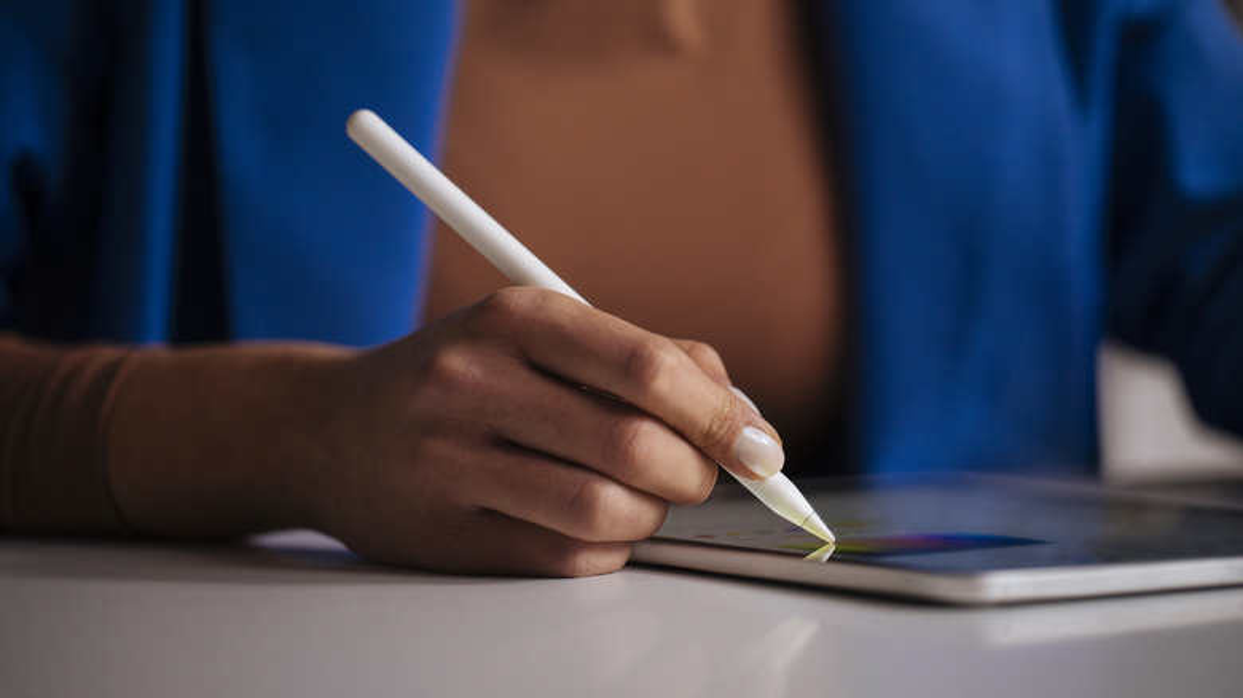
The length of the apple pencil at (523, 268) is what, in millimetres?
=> 160 mm
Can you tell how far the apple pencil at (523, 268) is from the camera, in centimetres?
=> 37.8 cm
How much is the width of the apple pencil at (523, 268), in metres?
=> 0.008 m
